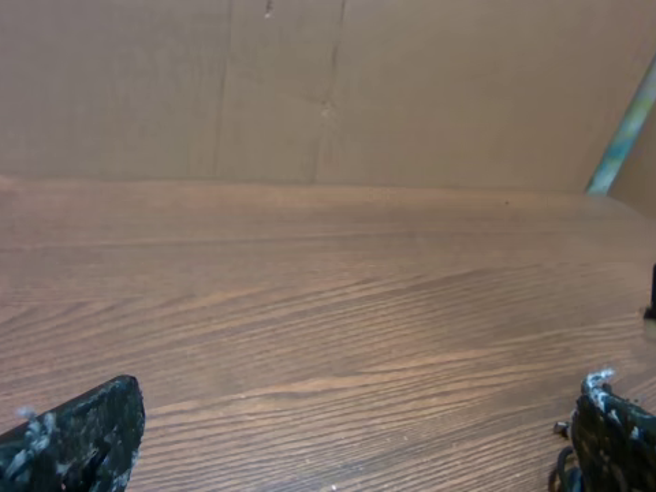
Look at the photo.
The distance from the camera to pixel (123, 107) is 0.546 m.
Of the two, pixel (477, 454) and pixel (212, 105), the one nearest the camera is pixel (477, 454).
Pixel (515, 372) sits 0.386 m from the camera.
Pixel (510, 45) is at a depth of 0.699 m.
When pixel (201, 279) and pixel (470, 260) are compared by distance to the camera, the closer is pixel (201, 279).
